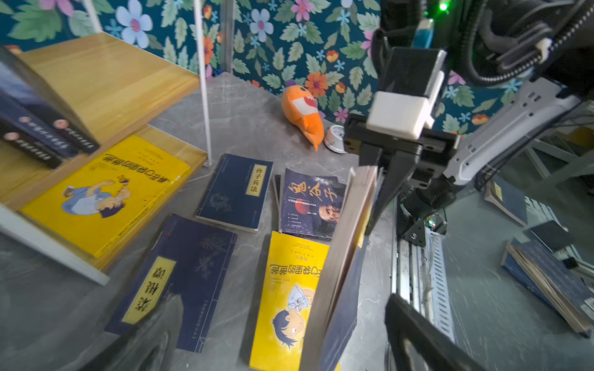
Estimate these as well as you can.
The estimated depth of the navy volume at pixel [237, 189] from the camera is 18.7 inches.
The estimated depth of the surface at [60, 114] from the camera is 7.2 inches.
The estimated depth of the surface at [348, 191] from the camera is 5.1 inches.
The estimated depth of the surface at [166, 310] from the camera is 3.2 inches.
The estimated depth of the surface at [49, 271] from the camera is 12.5 inches.
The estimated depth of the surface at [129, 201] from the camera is 14.3 inches.
